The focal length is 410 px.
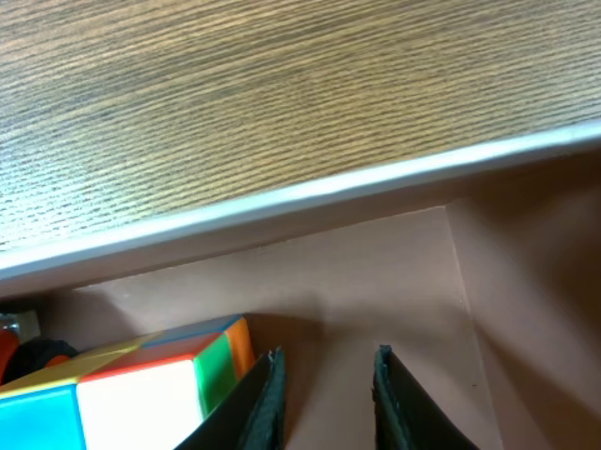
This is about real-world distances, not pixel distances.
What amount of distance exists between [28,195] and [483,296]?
6.05 inches

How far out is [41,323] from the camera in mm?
138

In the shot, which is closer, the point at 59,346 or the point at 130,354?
the point at 130,354

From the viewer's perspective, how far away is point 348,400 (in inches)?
5.12

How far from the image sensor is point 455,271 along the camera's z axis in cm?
13.1

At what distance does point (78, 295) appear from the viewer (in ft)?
0.456

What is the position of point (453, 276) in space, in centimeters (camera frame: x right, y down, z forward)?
(5.1, 1.7, 13.1)

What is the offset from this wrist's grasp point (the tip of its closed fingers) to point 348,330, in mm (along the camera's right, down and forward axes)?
(9, 0, 37)

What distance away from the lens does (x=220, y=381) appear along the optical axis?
3.72 inches

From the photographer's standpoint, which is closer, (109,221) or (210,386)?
(210,386)

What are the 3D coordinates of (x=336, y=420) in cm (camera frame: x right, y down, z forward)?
(1.2, 6.3, 13.0)

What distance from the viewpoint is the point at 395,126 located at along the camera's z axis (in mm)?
137

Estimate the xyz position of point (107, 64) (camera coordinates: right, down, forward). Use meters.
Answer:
(-0.067, -0.056, 0.145)

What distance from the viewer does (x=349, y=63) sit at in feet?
0.457

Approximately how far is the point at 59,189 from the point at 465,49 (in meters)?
0.147

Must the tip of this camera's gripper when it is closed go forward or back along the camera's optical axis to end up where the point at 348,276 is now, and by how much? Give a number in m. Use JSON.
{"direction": "forward", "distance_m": 0.038}

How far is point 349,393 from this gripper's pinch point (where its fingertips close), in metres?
0.042

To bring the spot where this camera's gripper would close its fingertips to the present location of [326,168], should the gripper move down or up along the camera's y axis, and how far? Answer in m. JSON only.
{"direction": "up", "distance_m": 0.053}

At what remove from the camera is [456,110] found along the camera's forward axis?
0.445 ft

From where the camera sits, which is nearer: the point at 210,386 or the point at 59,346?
the point at 210,386

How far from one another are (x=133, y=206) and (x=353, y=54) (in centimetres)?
9.2

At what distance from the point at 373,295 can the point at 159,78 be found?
104 millimetres

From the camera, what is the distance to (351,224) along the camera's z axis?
0.132 m

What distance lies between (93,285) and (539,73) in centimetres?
16.8

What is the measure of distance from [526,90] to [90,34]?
6.01 inches
